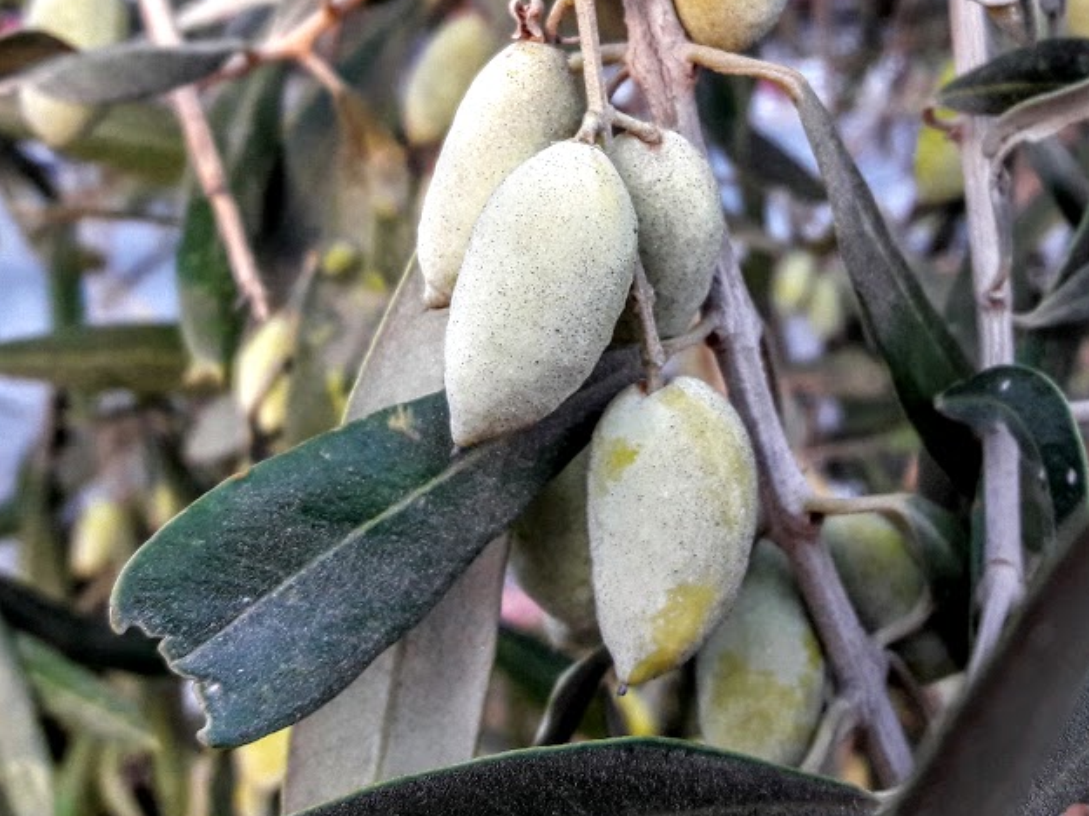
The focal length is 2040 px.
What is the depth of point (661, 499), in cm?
14.8
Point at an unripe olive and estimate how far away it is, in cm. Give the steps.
Pixel: (668, 522)
Edges: (650, 679), (683, 379)
Size in pixels = √((683 − 650)² + (679 − 379)²) = 302 px
True size ≈ 2.2 cm
Distance = focal length × true size / size in pixels = 2040 × 2.2 / 302 = 14.9 cm
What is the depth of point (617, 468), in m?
0.15
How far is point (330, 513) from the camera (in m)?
0.15
